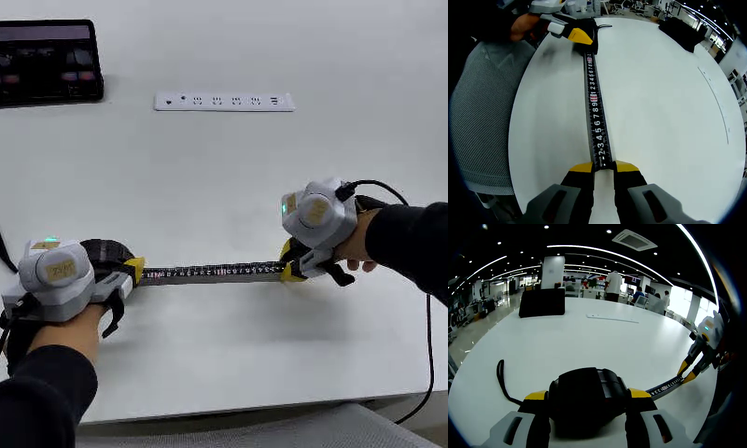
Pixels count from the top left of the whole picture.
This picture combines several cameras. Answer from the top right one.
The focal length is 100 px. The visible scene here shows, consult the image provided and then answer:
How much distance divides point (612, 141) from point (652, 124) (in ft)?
0.227

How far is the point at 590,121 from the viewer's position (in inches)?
5.33

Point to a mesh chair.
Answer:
(483,117)

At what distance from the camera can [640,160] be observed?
0.396ft

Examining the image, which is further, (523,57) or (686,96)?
(523,57)

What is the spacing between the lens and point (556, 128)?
0.483 feet

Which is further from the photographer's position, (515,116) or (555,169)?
(515,116)

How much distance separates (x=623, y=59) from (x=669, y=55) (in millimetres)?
168

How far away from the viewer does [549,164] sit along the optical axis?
12.5 centimetres

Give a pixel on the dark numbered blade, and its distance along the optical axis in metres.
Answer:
[595, 112], 0.141 metres

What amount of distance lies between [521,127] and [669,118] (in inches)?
10.52

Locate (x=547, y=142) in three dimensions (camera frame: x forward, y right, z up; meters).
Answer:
(0.138, -0.078, -0.047)

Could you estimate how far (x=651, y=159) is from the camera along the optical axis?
0.391 ft

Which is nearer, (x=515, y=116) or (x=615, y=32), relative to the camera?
(x=515, y=116)

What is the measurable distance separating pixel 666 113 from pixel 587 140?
13.7cm

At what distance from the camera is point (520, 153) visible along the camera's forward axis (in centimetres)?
13.2

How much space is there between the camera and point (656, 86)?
0.167 metres

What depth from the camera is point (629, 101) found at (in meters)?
0.157

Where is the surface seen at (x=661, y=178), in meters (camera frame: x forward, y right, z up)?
(0.104, 0.096, -0.100)
